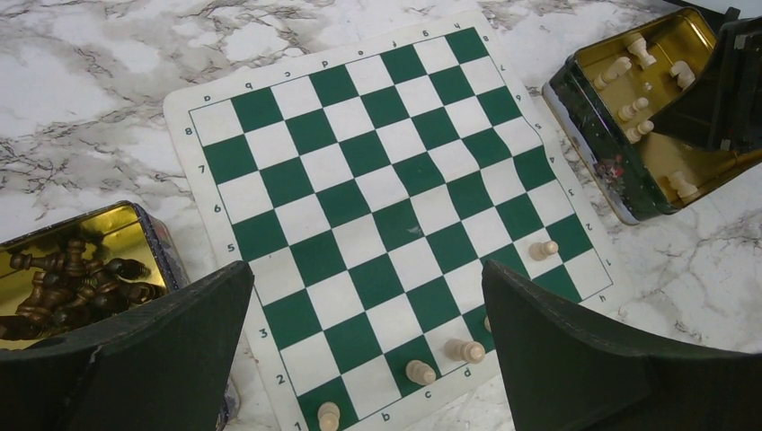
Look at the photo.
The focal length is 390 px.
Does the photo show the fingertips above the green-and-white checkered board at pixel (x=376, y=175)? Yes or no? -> no
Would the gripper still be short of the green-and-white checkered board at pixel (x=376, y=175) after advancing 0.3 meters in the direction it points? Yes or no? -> no
